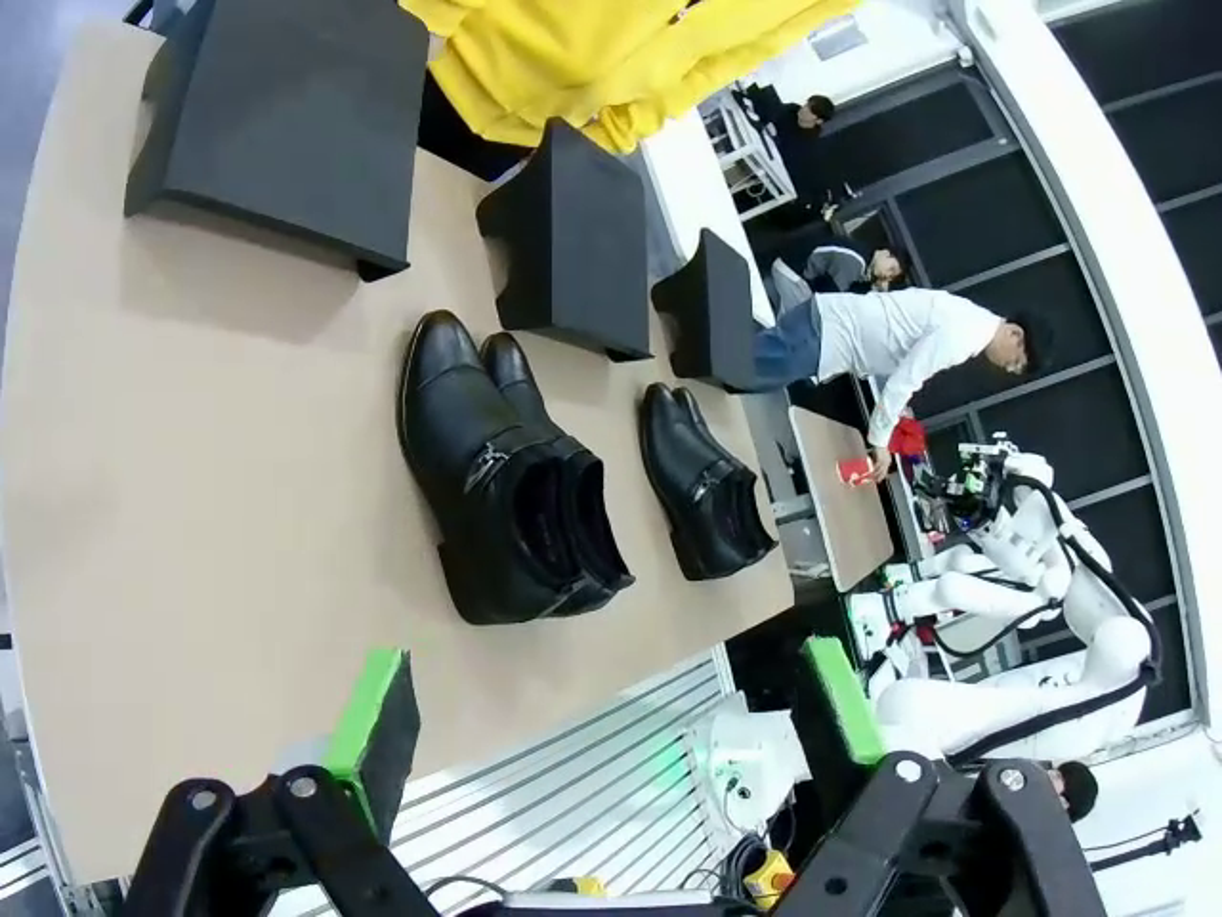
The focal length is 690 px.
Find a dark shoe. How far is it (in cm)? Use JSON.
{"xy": [489, 472], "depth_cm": 50.3}
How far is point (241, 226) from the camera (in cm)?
45.1
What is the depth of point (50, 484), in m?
0.292
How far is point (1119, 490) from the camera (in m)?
3.425
